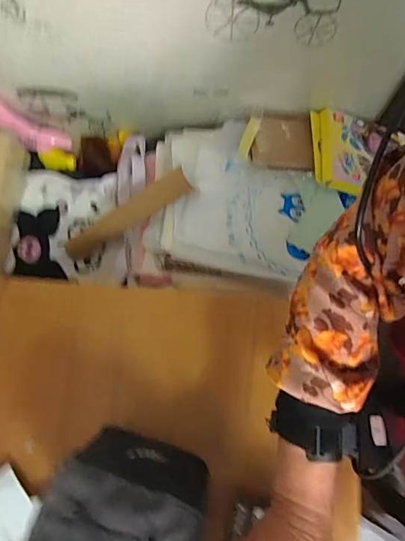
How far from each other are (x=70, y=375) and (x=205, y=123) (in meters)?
0.53

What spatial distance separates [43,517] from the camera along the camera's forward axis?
38.2 centimetres

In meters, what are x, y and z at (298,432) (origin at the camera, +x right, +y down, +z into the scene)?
(0.084, 0.141, 0.378)

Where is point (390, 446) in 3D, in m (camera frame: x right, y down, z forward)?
(0.164, 0.154, 0.379)

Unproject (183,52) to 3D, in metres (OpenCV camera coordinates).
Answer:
(-0.029, -0.332, 0.662)

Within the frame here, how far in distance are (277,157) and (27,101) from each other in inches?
18.63

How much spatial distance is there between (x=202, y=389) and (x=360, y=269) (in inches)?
11.65

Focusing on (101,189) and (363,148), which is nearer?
(363,148)

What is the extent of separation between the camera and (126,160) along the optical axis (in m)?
0.84

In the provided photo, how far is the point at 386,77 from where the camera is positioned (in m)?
0.69

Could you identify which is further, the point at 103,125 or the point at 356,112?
the point at 103,125

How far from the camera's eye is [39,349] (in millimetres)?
569

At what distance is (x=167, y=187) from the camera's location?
29.79 inches

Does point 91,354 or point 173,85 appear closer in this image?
point 91,354

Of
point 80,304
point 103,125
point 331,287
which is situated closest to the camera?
point 331,287

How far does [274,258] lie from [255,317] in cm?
18.9

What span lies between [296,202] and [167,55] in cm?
31.1

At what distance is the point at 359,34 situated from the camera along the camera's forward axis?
62.1 centimetres

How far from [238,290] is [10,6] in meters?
0.53

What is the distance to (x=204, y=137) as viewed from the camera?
799 mm

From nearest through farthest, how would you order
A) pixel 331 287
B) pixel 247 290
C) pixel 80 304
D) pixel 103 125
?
pixel 331 287 → pixel 80 304 → pixel 247 290 → pixel 103 125

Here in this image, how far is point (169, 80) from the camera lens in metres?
0.73

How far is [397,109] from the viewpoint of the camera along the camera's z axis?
76.5 cm
